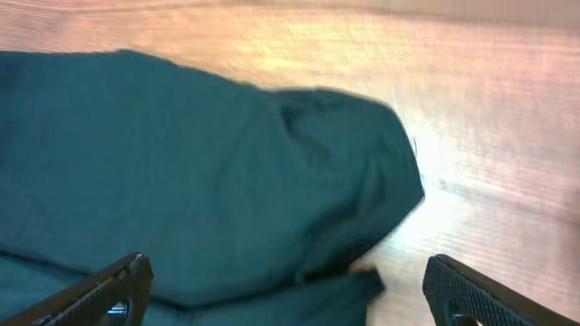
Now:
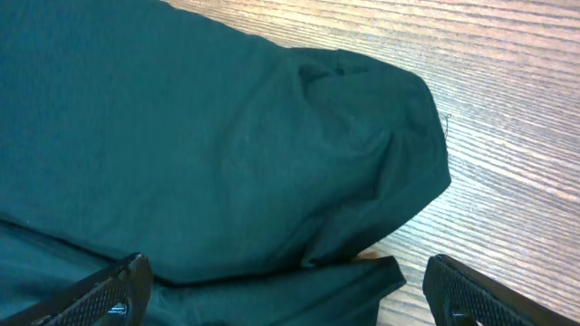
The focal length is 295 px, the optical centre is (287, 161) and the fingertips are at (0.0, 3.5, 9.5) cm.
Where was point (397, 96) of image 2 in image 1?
[370, 125]
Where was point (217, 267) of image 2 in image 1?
[222, 288]
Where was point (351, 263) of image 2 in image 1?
[338, 276]
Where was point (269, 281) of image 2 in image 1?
[269, 296]
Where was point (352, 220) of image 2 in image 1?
[339, 236]
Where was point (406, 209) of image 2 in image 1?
[385, 223]
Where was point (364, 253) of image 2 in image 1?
[350, 265]
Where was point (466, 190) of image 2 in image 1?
[439, 200]
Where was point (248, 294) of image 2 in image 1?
[251, 310]
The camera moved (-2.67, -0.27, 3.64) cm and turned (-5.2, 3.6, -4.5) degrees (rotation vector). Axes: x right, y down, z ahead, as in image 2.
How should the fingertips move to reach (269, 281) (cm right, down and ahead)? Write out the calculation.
Match in image 1: (269, 296)
Lens distortion: small
With the camera's turn undone = (269, 296) rotated by (5.2, -3.6, 4.5) degrees = (242, 263)
Disparity in x = 242 - 269 = -27 px
Pixels from centre = 242 - 287 = -45 px
Depth = (focal length * move right - pixels from centre * move ahead) / disparity = (295 * (-2.67) - (-45) * 3.64) / (-27) = (-787.65 - (-163.8)) / (-27) = -623.85 / (-27) = 23.1 cm
Right of the camera = (x - centre x) * depth / focal length = (269 - 287) * 23.1 / 295 = -1.4 cm
Down from the camera = (y - centre y) * depth / focal length = (281 - 161) * 23.1 / 295 = 9.4 cm
From the fingertips = (right, down, depth) - fingertips = (-1.4, 9.4, 23.1) - (0.0, 3.5, 9.5) = (-1.4, 5.9, 13.6) cm
Between the fingers? no
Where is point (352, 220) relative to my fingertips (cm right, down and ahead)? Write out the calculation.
Match in image 1: (339, 236)
Lens distortion: small
With the camera's turn undone = (339, 236) rotated by (5.2, -3.6, 4.5) degrees = (314, 211)
Disparity in x = 314 - 352 = -38 px
Pixels from centre = 314 - 287 = 27 px
Depth = (focal length * move right - pixels from centre * move ahead) / disparity = (295 * (-2.67) - 27 * 3.64) / (-38) = (-787.65 - 98.28) / (-38) = -885.93 / (-38) = 23.3 cm
Right of the camera = (x - centre x) * depth / focal length = (352 - 287) * 23.3 / 295 = 5.1 cm
Down from the camera = (y - centre y) * depth / focal length = (220 - 161) * 23.3 / 295 = 4.7 cm
From the fingertips = (right, down, depth) - fingertips = (5.1, 4.7, 23.3) - (0.0, 3.5, 9.5) = (5.1, 1.2, 13.8) cm
Between the fingers? no
